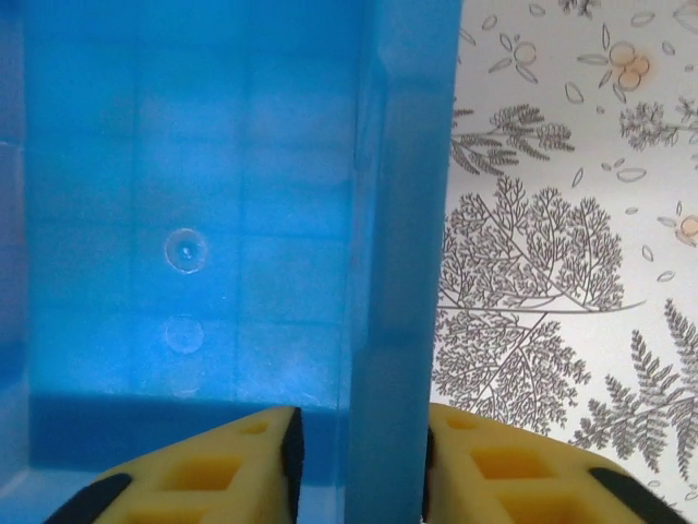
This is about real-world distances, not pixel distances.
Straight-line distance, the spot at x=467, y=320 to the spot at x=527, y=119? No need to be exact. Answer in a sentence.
Between the spot at x=467, y=320 and the spot at x=527, y=119, the distance is 8 centimeters.
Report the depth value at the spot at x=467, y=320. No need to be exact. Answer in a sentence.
The depth of the spot at x=467, y=320 is 17 centimeters.
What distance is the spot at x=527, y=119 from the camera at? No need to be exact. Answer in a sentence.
The spot at x=527, y=119 has a depth from the camera of 16 centimeters.
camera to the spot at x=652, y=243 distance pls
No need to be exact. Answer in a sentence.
The camera is separated from the spot at x=652, y=243 by 17 centimeters.
